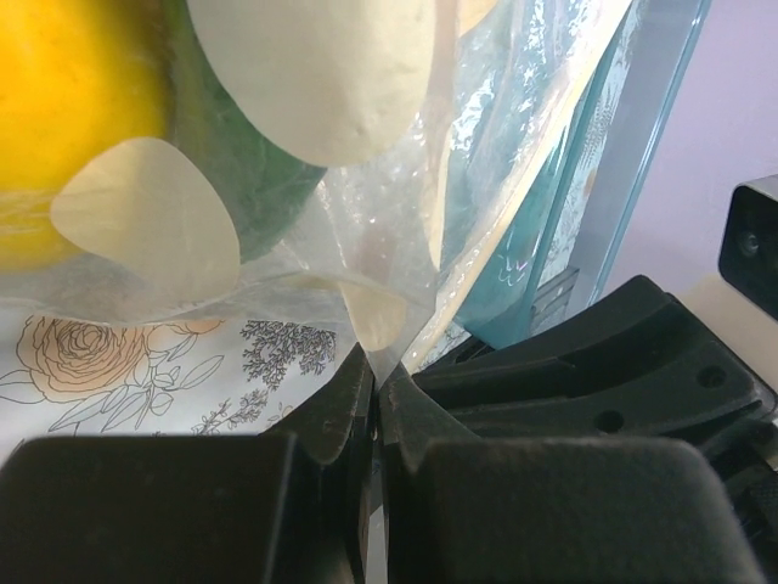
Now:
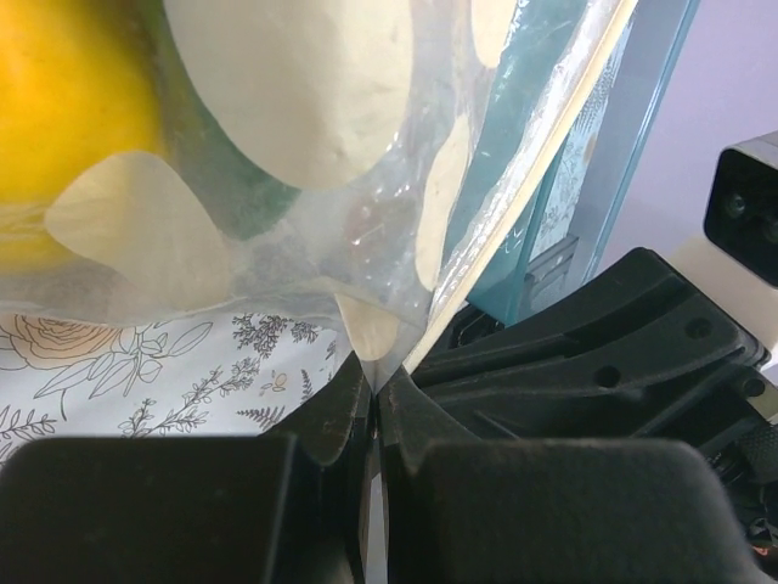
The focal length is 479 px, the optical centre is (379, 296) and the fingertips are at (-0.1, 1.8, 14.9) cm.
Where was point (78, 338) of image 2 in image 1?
[94, 372]
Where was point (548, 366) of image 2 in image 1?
[549, 405]
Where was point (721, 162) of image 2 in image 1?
[735, 198]
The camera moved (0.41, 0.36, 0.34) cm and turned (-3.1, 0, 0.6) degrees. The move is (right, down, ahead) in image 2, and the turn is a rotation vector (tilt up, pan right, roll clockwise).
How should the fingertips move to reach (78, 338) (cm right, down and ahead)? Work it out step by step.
Same point in image 1: (94, 372)
Lens distortion: small
Without the rotation = (94, 372) rotated by (3.1, 0, -0.6) degrees = (97, 349)
Parallax in x = 97 - 78 = 19 px
Pixels from centre = 97 - 379 = -282 px
Depth = (focal length * move right - pixels from centre * move ahead) / parallax = (479 * 0.41 - (-282) * 0.34) / 19 = (196.39 - (-95.88)) / 19 = 292.27 / 19 = 15.4 cm
Right of the camera = (x - centre x) * depth / focal length = (78 - 379) * 15.4 / 479 = -9.7 cm
Down from the camera = (y - centre y) * depth / focal length = (338 - 296) * 15.4 / 479 = 1.4 cm
Offset = (right, down, depth) - fingertips = (-9.7, 1.4, 15.4) - (-0.1, 1.8, 14.9) = (-9.6, -0.4, 0.5) cm
Between the fingers? no
